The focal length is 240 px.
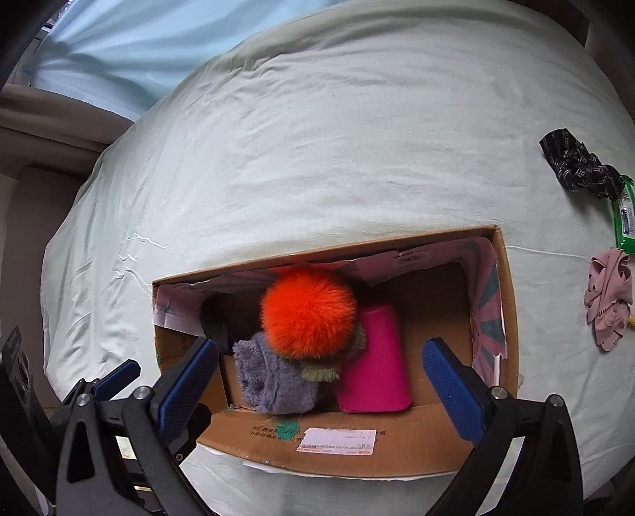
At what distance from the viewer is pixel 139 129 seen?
1.612 feet

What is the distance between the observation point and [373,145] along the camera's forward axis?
243mm

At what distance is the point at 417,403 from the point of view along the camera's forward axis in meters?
0.197

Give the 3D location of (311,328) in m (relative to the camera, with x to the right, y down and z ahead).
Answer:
(-0.004, 0.039, 0.162)

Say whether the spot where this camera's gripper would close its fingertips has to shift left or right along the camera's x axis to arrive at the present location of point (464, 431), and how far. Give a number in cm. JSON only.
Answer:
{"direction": "right", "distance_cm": 5.3}

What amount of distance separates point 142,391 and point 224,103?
470 millimetres

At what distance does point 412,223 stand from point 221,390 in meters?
0.295

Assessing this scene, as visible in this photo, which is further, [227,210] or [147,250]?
[147,250]

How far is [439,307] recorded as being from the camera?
0.202 metres

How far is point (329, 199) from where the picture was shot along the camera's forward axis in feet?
0.844

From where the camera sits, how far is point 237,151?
1.045 ft

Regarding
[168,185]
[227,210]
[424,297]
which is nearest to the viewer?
[424,297]

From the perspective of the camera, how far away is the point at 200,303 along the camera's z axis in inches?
10.52

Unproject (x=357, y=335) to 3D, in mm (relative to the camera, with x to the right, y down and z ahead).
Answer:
(31, 50, 182)

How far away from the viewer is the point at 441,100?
21.4 centimetres

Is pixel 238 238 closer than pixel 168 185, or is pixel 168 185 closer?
pixel 238 238

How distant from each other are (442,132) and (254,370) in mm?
310

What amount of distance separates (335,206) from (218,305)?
0.606 feet

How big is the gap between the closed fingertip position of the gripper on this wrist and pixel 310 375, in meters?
0.061

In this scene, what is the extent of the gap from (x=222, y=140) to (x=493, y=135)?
38.9 centimetres

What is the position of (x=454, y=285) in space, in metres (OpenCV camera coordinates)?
(0.126, 0.013, 0.199)

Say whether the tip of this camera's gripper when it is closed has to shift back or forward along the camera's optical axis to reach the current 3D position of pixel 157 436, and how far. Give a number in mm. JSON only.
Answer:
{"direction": "back", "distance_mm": 82}

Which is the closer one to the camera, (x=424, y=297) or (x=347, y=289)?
(x=347, y=289)

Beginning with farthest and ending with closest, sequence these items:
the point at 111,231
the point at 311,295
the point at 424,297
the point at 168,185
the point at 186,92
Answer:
the point at 111,231
the point at 186,92
the point at 168,185
the point at 424,297
the point at 311,295

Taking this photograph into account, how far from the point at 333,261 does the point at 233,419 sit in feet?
0.707

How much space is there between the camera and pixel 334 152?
0.260m

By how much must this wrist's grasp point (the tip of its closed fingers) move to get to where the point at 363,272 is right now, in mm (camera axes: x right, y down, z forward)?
(34, -36, 51)
